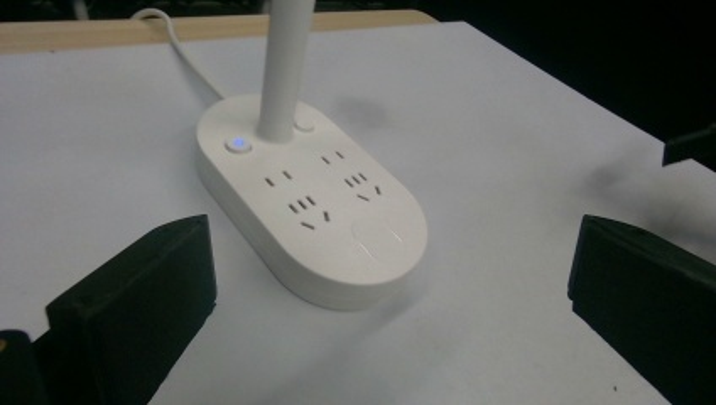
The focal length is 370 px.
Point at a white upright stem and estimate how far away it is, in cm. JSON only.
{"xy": [281, 70], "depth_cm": 20.6}
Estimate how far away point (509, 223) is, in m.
0.30
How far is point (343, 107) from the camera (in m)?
0.35
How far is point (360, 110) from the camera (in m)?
0.35
